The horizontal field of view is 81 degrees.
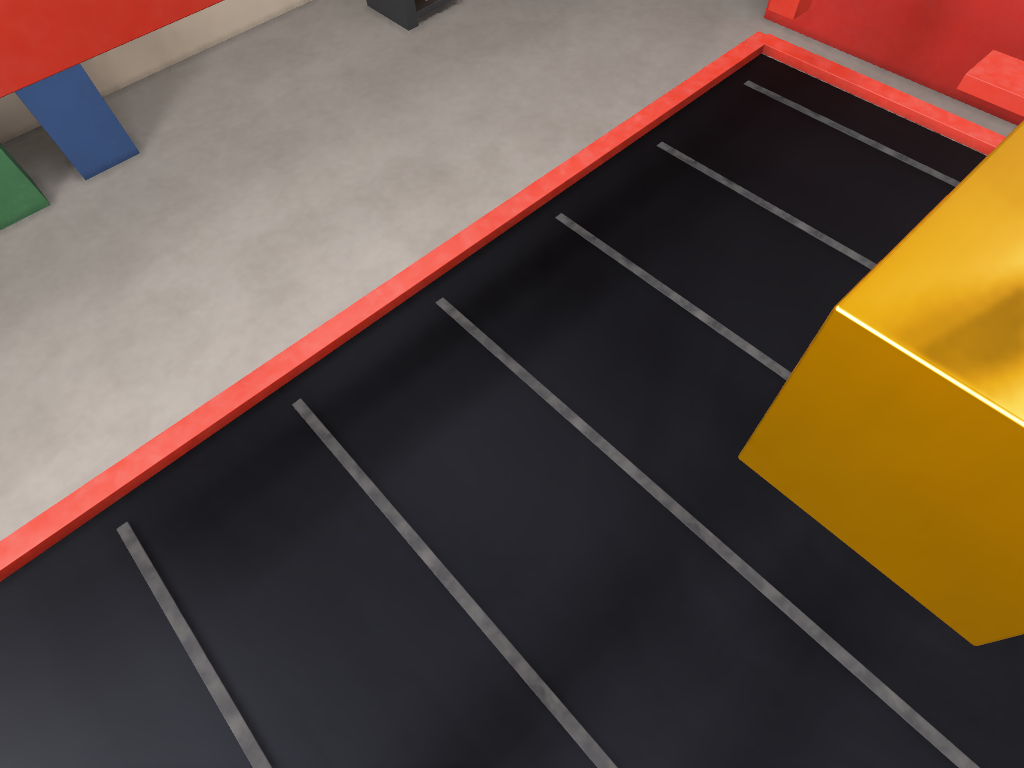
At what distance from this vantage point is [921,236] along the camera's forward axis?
0.935 feet

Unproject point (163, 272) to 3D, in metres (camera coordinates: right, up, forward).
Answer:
(-1.582, 0.506, 2.744)

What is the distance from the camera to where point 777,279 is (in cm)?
146.6

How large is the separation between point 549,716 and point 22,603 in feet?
3.302

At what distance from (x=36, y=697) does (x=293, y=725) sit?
1.530 ft

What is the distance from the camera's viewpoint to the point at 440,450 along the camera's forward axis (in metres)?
1.268

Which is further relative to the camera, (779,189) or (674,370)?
(779,189)

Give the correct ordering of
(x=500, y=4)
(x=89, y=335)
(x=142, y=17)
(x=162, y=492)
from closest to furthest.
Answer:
1. (x=142, y=17)
2. (x=162, y=492)
3. (x=89, y=335)
4. (x=500, y=4)

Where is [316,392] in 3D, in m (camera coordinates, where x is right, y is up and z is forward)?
(-0.439, -0.019, 1.359)

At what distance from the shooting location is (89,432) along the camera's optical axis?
7.613 ft

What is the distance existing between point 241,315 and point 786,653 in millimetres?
2375

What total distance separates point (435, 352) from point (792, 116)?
1.294 m

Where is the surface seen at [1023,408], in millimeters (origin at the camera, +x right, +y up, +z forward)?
(200, -10, 236)

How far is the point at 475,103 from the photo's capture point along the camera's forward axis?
329.7 centimetres

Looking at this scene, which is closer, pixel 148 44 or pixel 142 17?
pixel 142 17

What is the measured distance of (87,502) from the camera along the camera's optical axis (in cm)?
121.2

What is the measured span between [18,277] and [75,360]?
2.148 feet

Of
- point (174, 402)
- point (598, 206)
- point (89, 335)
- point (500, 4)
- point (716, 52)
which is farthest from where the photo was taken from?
point (500, 4)

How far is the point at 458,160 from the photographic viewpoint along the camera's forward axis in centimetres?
305.4

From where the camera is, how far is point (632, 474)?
1.214 metres

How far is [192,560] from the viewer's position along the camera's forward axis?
3.839 feet

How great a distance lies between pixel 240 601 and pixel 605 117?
2.912 meters
